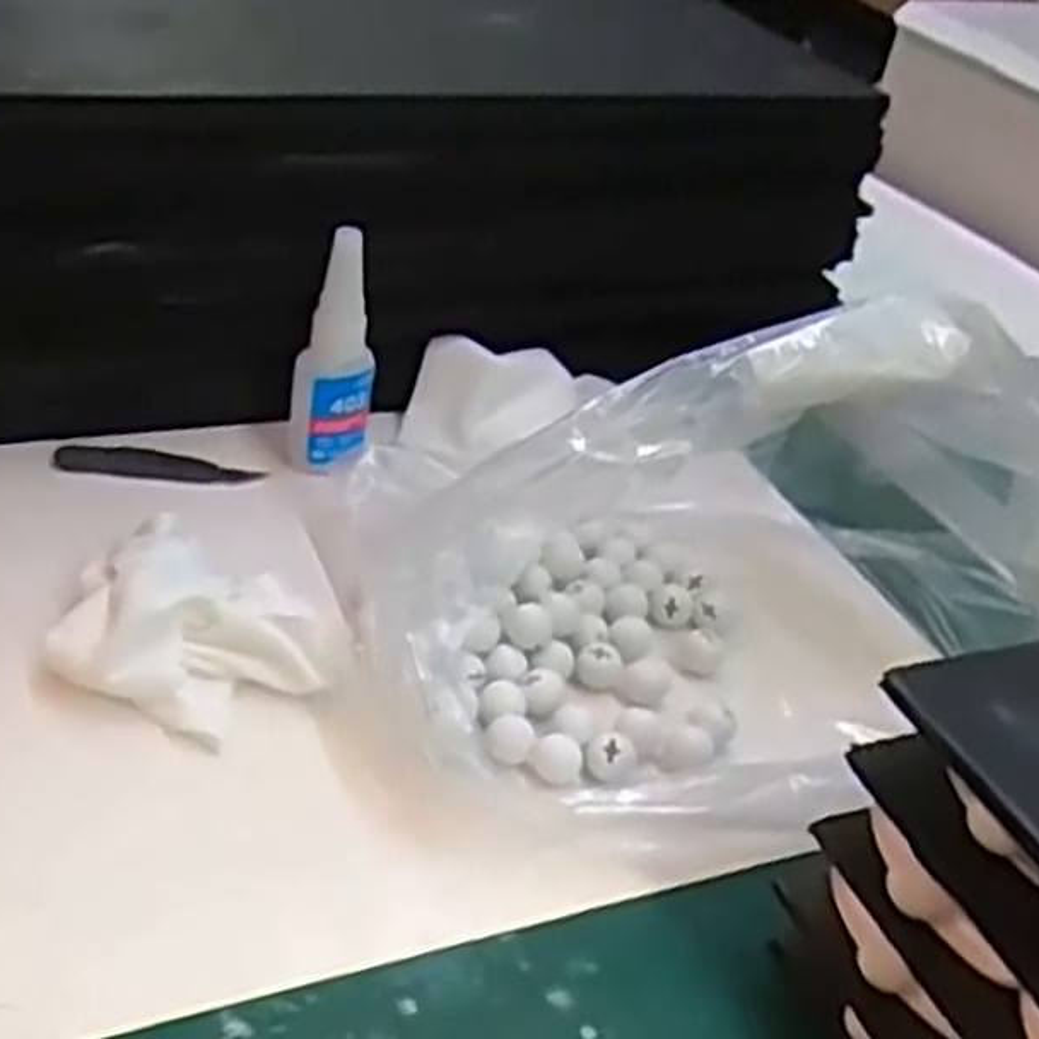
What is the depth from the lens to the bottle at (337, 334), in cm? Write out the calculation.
Edge pixels: (353, 225), (317, 473)
True span parallel to the image plane ≈ 10.2 cm
Apparent span = √((353 − 317)² + (473 − 225)²) = 251 px
Focal length ≈ 1290 px
Distance from the camera = focal length × true span / apparent span = 1290 × 10.2 / 251 = 52.4 cm
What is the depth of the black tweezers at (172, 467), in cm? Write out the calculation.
Edge pixels: (52, 454), (266, 475)
True span parallel to the image plane ≈ 8.7 cm
Apparent span = √((266 − 52)² + (475 − 454)²) = 215 px
Distance from the camera = focal length × true span / apparent span = 1290 × 8.7 / 215 = 52.2 cm
